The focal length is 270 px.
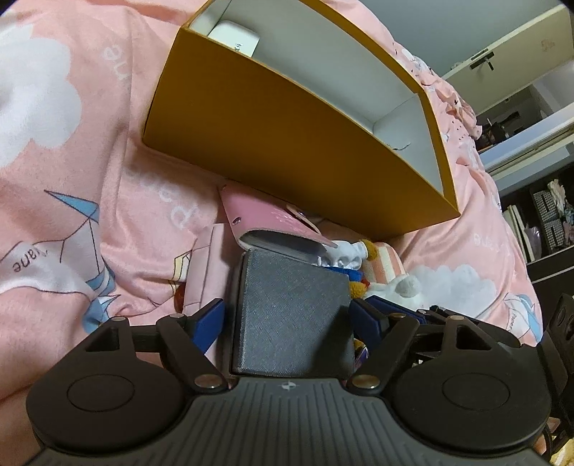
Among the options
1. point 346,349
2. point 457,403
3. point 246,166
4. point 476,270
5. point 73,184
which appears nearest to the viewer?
point 457,403

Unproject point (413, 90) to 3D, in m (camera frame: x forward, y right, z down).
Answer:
(0.293, 0.170, -0.201)

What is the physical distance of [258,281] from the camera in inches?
5.43

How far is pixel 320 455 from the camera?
37 mm

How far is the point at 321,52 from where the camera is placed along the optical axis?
27.1cm

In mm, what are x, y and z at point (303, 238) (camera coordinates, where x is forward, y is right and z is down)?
(191, 11, 0)

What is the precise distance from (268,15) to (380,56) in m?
0.145

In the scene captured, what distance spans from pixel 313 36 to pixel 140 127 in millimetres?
228

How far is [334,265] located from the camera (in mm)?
202

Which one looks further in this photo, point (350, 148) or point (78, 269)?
point (350, 148)

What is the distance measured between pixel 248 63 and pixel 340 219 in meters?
0.183

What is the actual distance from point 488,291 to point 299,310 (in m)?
0.265

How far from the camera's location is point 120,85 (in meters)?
0.126

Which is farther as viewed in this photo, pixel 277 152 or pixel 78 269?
pixel 277 152

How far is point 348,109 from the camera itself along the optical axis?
341 mm

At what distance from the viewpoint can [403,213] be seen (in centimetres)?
24.1

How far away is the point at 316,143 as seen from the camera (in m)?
0.165

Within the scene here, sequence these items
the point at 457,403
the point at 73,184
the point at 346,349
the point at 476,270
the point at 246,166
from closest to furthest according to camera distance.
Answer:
1. the point at 457,403
2. the point at 73,184
3. the point at 346,349
4. the point at 246,166
5. the point at 476,270

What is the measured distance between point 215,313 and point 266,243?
2.69 inches

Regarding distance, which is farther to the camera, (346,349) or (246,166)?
(246,166)

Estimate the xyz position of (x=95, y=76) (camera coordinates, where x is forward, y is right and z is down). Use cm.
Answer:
(10.4, -11.3, -9.6)

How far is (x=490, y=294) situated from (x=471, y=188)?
0.162 m

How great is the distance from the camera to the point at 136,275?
150 mm
